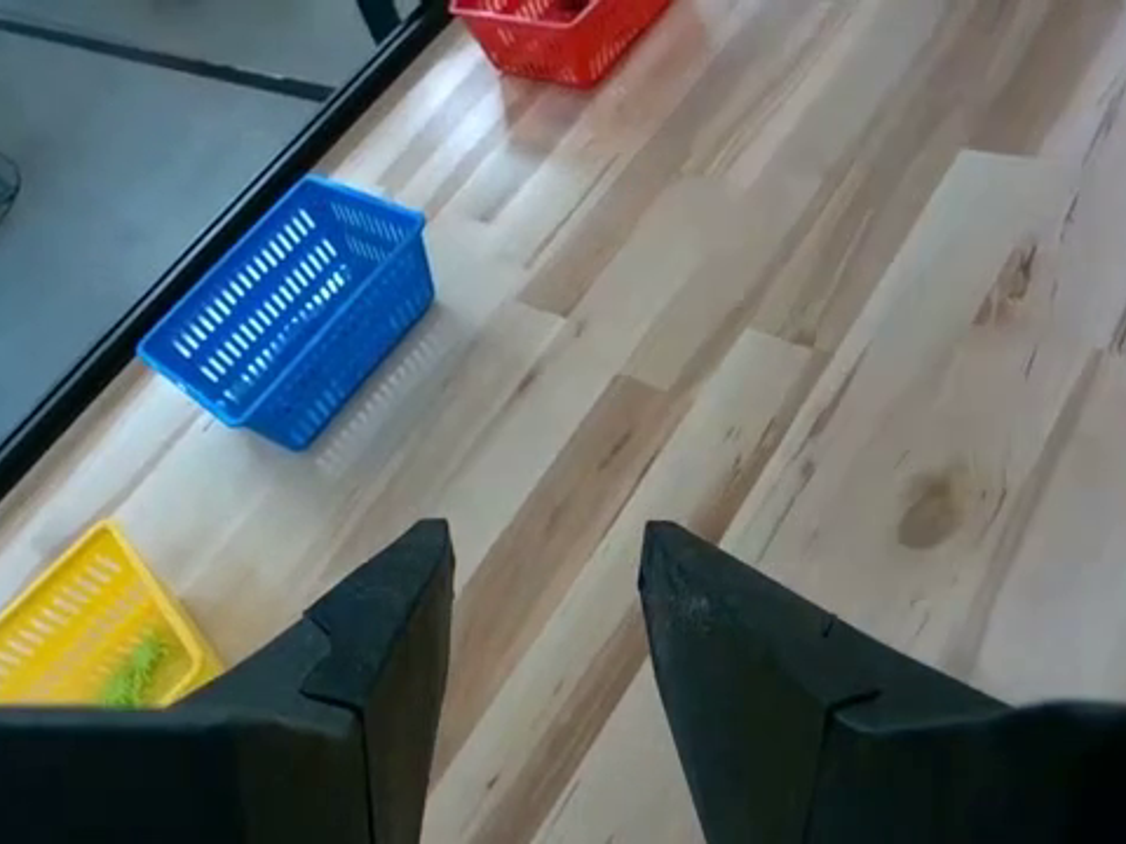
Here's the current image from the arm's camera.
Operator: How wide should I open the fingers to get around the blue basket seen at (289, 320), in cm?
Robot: around 16.6 cm
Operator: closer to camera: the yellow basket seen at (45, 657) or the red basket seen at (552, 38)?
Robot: the yellow basket
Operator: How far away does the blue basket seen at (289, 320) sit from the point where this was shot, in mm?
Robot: around 491 mm
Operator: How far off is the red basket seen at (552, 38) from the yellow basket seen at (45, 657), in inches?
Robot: around 18.2 in
